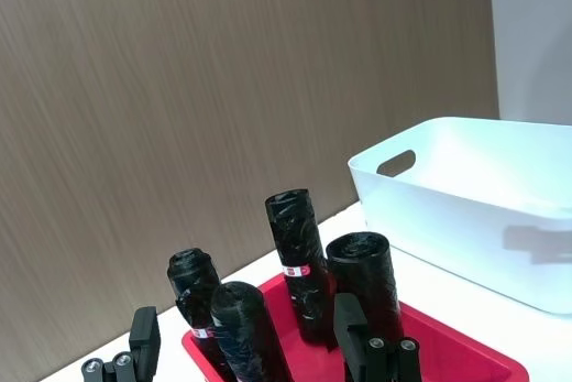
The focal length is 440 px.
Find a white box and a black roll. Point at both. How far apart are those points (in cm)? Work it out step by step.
White box: pixel (484, 206), depth ≈ 41.1 cm
Black roll: pixel (246, 337), depth ≈ 30.3 cm
Difference in the image plane ≈ 24.6 cm
Depth difference = 41.1 - 30.3 = 10.8 cm
Straight-line distance = sqrt(difference in the image plane^2 + depth difference^2) = sqrt(24.6^2 + 10.8^2) = 26.9 cm
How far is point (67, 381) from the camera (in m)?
0.538
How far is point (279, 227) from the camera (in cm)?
42.4
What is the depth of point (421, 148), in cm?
65.8
